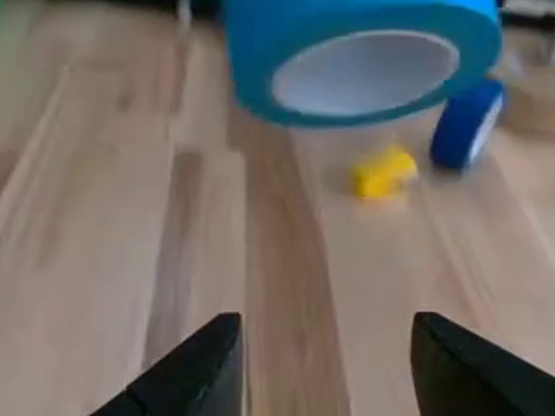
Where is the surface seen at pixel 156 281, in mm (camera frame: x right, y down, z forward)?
(-59, 36, 286)

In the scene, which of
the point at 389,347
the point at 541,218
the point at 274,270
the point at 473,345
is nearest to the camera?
the point at 473,345

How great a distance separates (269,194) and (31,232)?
0.133 m

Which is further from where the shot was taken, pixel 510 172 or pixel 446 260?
pixel 510 172

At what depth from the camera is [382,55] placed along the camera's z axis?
0.135 metres

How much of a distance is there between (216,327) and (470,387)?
0.041m

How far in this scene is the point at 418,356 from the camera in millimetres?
100

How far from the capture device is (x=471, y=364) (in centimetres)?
8.1

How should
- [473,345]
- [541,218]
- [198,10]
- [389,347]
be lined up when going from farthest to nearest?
[198,10] > [541,218] > [389,347] > [473,345]

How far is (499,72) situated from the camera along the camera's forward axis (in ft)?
1.530

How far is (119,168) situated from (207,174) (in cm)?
5.2

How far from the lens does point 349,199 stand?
1.184ft

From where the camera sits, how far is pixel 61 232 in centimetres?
30.3

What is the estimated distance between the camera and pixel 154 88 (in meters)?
0.435

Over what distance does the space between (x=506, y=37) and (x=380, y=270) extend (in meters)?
0.313

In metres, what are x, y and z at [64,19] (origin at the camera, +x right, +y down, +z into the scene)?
(-0.179, -0.158, 0.505)

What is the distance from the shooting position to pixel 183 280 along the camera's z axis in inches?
11.40

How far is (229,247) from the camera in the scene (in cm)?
31.4

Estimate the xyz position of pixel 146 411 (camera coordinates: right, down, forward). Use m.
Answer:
(-0.015, 0.024, 0.067)

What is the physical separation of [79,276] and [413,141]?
0.255m

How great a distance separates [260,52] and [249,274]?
191 mm

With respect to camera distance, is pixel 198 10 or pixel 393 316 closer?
pixel 393 316

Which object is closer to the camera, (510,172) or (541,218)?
(541,218)
